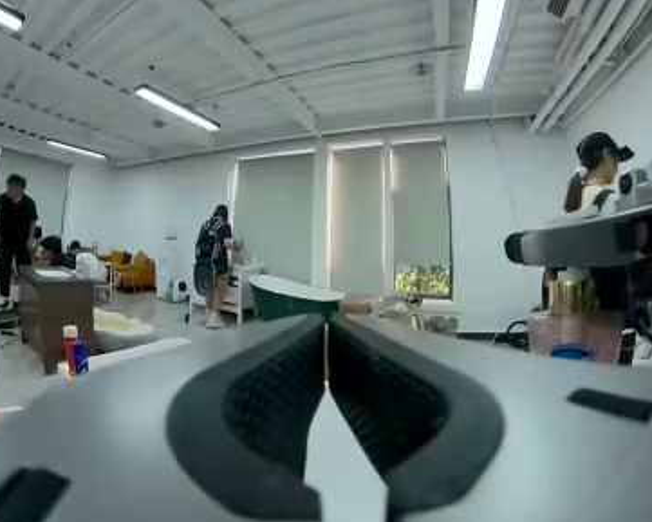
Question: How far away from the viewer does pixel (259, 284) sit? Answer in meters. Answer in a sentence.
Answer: The range from the camera to pixel (259, 284) is 3.40 m.

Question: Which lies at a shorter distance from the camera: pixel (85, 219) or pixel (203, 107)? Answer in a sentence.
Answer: From the camera's viewpoint, the closer of pixel (85, 219) and pixel (203, 107) is pixel (203, 107).

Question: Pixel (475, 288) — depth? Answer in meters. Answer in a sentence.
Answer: By my estimate, pixel (475, 288) is 3.24 m from the camera.

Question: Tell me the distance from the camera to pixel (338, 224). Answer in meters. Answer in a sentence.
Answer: Pixel (338, 224) is at a depth of 3.85 m.

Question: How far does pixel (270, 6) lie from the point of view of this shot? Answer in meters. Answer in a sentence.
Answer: The scene depth at pixel (270, 6) is 1.41 m.

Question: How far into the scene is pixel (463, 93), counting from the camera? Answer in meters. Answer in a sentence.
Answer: In this image, the depth of pixel (463, 93) is roughly 2.55 m.

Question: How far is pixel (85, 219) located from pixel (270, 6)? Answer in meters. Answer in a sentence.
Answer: Going straight from pixel (85, 219) to pixel (270, 6) covers 5.50 m.

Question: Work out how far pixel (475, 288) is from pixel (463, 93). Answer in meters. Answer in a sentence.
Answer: The 3D distance between pixel (475, 288) and pixel (463, 93) comes to 2.37 m.

